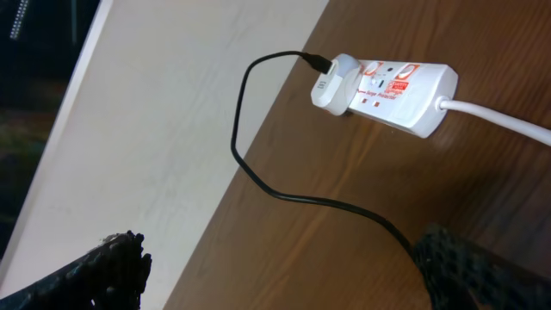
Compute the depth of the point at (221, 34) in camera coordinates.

0.542 m

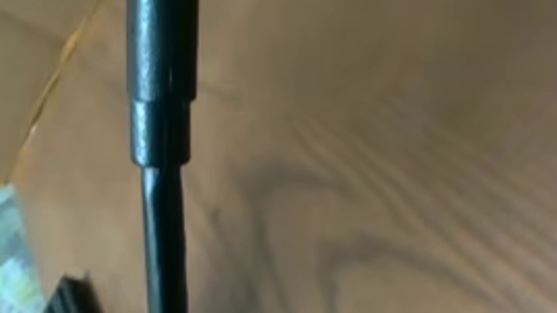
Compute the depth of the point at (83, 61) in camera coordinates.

0.777 m

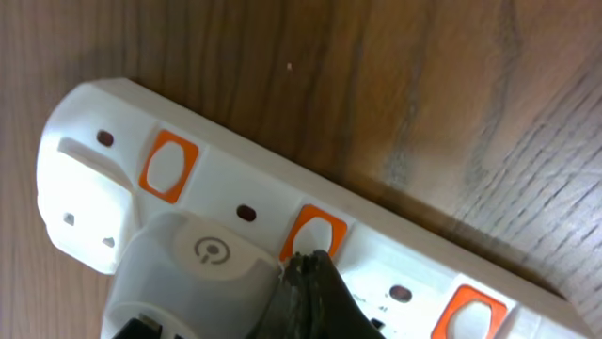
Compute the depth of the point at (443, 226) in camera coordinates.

0.109 m

